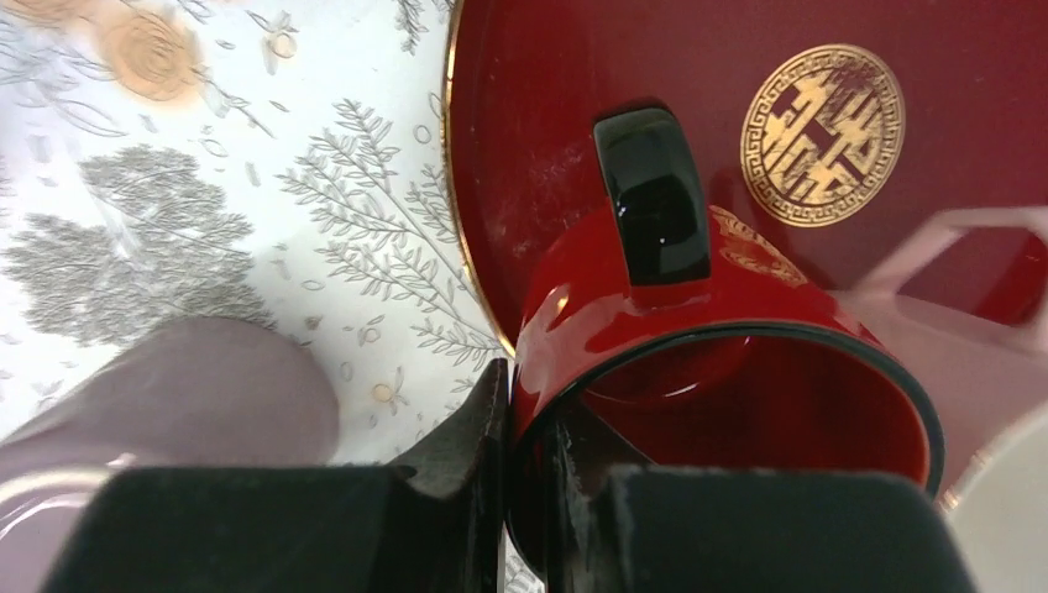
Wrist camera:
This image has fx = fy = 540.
need width of the black handle located at (651, 210)
1.7 centimeters
checking depth order, the pale mug located at (976, 358) or the black handle located at (651, 210) nearer the camera?
[a] the black handle
[b] the pale mug
a
Checking: how far is the red mug located at (692, 335) from my camera right now?
[a] 2.5 centimeters
[b] 9.5 centimeters
[c] 4.9 centimeters
b
Camera distance of the dark red plate located at (865, 74)?
[a] 8.2 centimeters
[b] 20.8 centimeters
[c] 13.0 centimeters
b
